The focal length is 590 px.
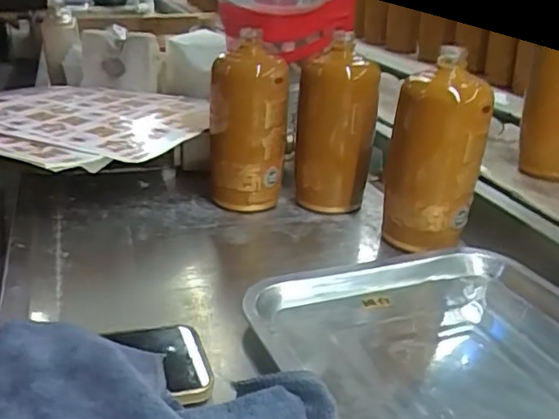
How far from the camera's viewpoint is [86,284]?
524 mm

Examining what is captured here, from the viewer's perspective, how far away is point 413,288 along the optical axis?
0.525 meters

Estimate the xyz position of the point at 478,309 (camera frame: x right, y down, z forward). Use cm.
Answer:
(16.7, 8.4, 50.4)

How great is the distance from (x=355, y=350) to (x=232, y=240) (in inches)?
7.67

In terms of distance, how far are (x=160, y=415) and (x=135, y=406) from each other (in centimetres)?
1.4

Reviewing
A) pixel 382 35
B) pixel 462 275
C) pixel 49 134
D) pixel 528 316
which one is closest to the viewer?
pixel 528 316

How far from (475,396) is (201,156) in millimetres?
468

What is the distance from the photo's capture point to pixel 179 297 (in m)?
0.488

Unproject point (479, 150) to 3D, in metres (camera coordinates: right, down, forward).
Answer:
(0.184, -0.055, 0.553)

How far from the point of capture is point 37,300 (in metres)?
0.481

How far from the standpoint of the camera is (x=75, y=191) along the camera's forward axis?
26.98 inches

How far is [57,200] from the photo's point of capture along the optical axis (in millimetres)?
664

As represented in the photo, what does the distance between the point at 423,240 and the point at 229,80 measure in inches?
10.98

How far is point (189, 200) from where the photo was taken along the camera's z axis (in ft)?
2.270

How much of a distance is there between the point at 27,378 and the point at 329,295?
0.831ft

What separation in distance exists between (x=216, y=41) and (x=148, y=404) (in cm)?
80.3

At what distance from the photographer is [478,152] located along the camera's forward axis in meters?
0.557

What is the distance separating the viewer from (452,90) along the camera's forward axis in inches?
21.16

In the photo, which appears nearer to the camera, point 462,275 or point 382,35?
point 462,275

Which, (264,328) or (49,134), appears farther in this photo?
(49,134)

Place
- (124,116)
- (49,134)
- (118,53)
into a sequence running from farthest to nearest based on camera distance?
1. (118,53)
2. (124,116)
3. (49,134)

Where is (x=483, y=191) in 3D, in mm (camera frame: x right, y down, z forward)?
(207, -18, 608)

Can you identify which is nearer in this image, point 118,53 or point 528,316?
point 528,316
